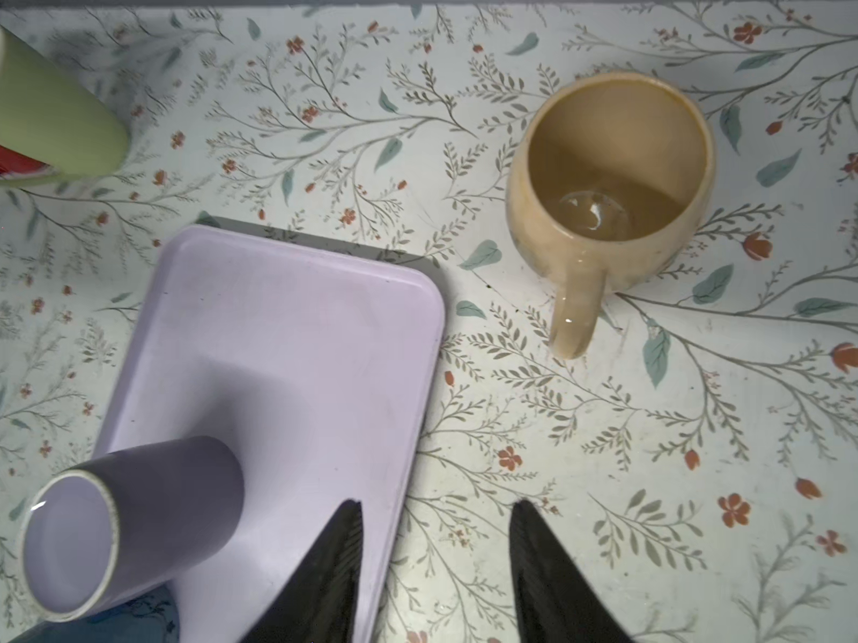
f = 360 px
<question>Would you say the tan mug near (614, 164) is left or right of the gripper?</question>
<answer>Aligning the TCP with the tan mug near (614, 164) requires a shift to the right.</answer>
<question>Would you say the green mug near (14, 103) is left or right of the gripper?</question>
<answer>Aligning the TCP with the green mug near (14, 103) requires a shift to the left.</answer>
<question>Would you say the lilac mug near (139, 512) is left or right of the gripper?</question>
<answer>Aligning the TCP with the lilac mug near (139, 512) requires a shift to the left.</answer>
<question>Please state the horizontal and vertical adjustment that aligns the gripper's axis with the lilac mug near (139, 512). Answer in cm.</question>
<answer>The alignment correction needed for the lilac mug near (139, 512) in the end effector's frame is 16.6 cm left and 9.8 cm down.</answer>
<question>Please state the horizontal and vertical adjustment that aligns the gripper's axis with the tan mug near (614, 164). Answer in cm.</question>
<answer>In the gripper's frame, pointing the fingers straight at the tan mug near (614, 164) calls for a shift of 11.3 cm right and 6.5 cm up.</answer>
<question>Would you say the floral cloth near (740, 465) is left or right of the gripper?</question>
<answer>Aligning the TCP with the floral cloth near (740, 465) requires a shift to the right.</answer>
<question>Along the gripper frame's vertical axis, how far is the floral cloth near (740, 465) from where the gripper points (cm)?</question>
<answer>In the gripper's frame, the vertical correction needed to align with the floral cloth near (740, 465) is 8.1 cm down.</answer>
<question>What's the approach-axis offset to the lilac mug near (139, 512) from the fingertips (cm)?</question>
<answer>Along the tool axis, the lilac mug near (139, 512) sits beyond the tool tip by 7.4 cm.</answer>
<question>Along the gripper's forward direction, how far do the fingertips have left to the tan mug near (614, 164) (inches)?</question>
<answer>In the pointing direction, the distance still to close between the jaws and the tan mug near (614, 164) is 6.9 in.</answer>
